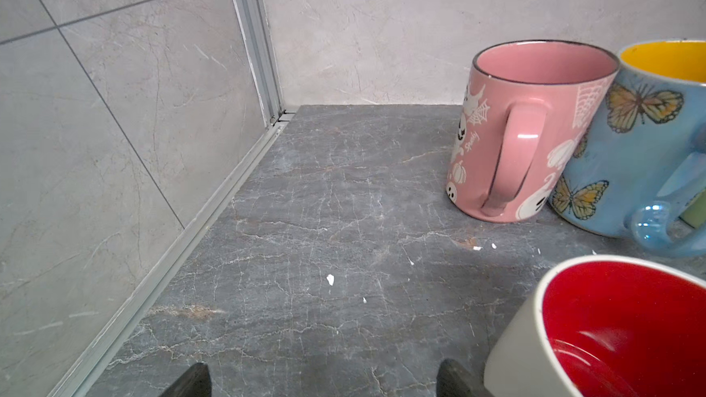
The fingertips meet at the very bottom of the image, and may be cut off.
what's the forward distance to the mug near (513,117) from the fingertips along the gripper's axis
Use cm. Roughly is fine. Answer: 11 cm
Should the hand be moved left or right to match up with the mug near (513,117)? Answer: right
